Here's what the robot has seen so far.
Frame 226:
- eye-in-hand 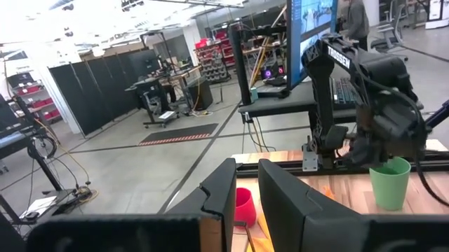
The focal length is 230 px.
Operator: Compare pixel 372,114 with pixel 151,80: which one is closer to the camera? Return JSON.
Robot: {"estimate": "pixel 372,114"}
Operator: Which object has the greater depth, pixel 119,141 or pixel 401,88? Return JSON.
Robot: {"estimate": "pixel 119,141"}
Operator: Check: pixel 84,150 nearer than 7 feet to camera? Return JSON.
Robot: {"estimate": false}
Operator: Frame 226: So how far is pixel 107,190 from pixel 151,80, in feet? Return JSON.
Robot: {"estimate_ft": 8.8}
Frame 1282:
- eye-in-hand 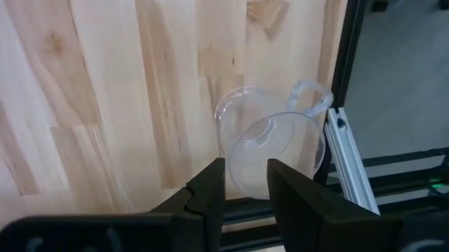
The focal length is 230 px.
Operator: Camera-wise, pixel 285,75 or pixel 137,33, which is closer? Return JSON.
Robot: {"estimate": "pixel 137,33"}
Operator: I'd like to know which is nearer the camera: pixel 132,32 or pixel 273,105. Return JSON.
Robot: {"estimate": "pixel 132,32"}
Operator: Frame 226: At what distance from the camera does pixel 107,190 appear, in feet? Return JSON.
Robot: {"estimate_ft": 9.1}
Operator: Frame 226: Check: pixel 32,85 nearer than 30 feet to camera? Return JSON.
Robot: {"estimate": true}
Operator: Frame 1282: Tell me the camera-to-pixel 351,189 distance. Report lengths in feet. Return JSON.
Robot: {"estimate_ft": 0.8}
